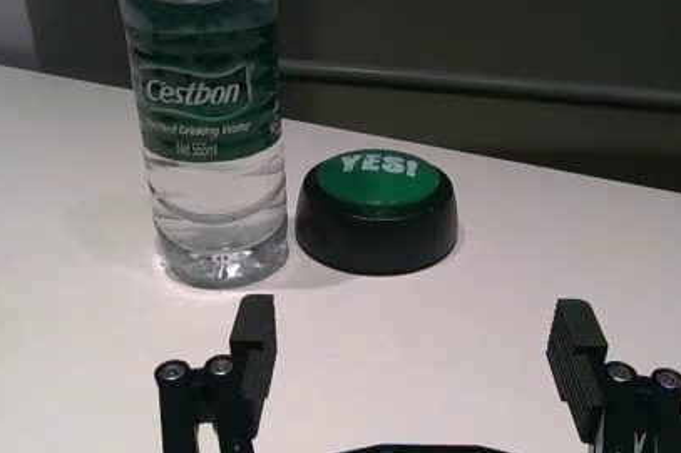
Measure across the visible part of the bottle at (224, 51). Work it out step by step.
Real size ≈ 5.7 cm
Edges: (129, 61), (276, 47)
Size in the image = √((276 - 129)² + (61 - 47)²) = 148 px
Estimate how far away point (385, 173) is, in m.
0.336
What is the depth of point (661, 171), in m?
0.888
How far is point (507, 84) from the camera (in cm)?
72.5
